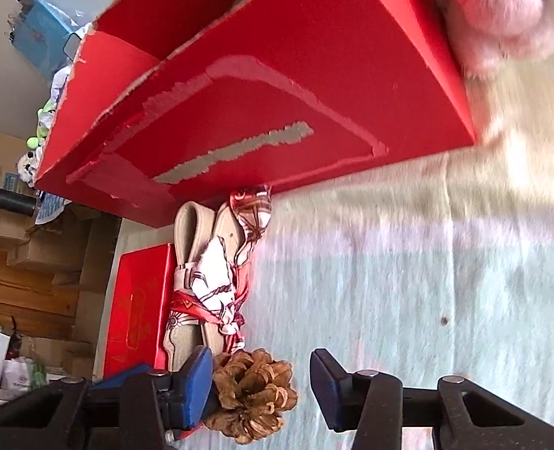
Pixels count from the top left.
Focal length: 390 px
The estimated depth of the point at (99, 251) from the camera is 41.4 inches.
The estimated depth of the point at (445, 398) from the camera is 2.9 inches.
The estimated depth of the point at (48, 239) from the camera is 37.4 inches.
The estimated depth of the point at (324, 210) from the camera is 7.6 inches.
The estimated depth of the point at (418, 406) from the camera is 3.1 inches.
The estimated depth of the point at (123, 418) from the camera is 2.6 inches.
